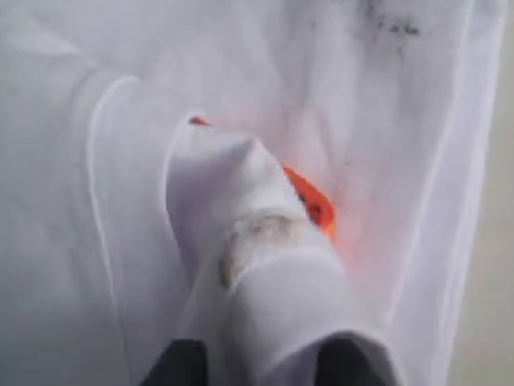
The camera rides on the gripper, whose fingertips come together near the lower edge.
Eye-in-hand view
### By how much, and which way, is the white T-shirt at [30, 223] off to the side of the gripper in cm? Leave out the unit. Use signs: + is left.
4.9

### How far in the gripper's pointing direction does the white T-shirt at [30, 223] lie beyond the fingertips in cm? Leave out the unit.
3.8

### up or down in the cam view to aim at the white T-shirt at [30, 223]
up

